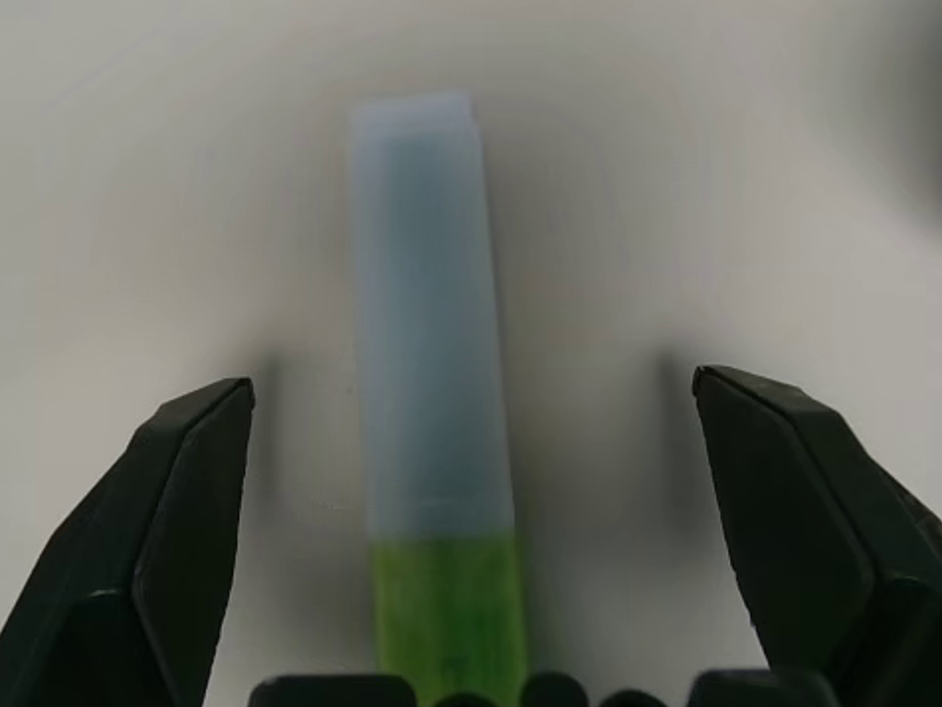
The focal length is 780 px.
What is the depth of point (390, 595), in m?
0.135
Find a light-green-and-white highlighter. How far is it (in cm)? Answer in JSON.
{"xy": [430, 466], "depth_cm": 13.5}
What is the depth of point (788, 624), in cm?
9.2
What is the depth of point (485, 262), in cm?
14.2
